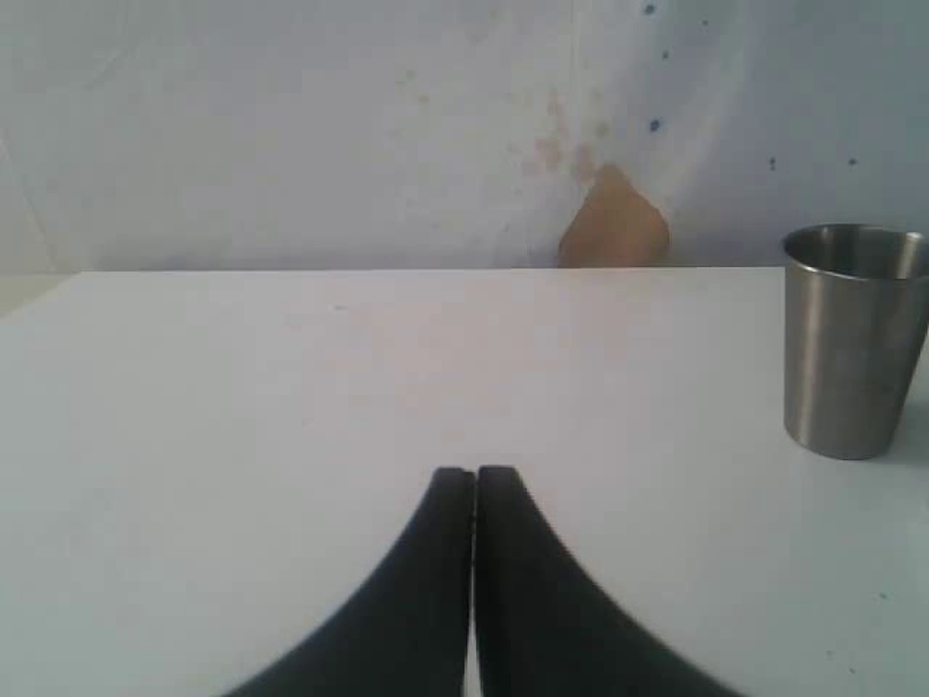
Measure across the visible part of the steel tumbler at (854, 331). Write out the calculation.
True size ≈ 14.0 cm
Endpoints: (854, 224), (854, 459)
Size in pixels = 459 - 224 = 235 px
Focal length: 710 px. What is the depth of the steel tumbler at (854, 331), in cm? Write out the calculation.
Distance from the camera = focal length * true size / size in pixels = 710 * 14.0 / 235 = 42.3 cm
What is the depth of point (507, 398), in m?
0.51
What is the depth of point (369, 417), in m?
0.49
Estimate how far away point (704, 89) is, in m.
0.67
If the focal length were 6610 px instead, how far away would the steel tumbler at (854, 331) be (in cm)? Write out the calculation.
Distance from the camera = focal length * true size / size in pixels = 6610 * 14.0 / 235 = 393.8 cm
